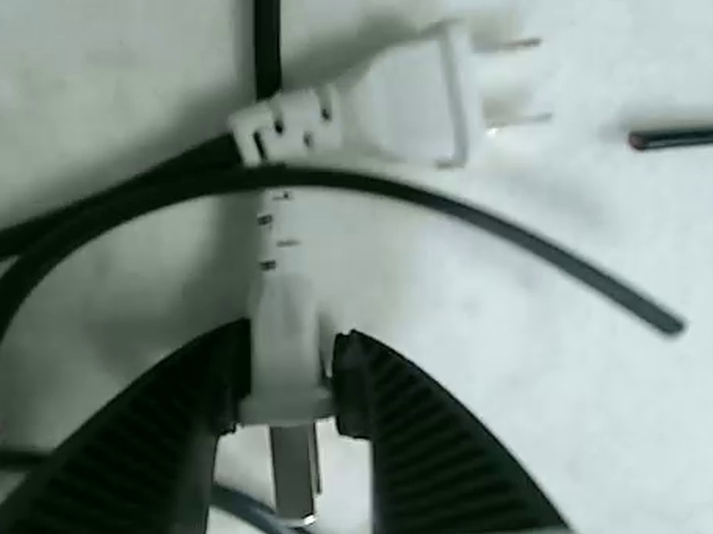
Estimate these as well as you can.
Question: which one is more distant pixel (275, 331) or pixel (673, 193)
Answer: Pixel (673, 193) is further away.

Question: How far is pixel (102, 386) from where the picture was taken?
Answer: Looks like 126 mm.

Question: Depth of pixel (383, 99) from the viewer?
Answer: Looks like 119 mm.

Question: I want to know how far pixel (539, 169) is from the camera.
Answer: I'd estimate 136 mm.

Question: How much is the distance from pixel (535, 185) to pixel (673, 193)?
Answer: Around 29 mm, point to point.

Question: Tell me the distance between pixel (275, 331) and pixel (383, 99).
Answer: Somewhere around 43 mm.

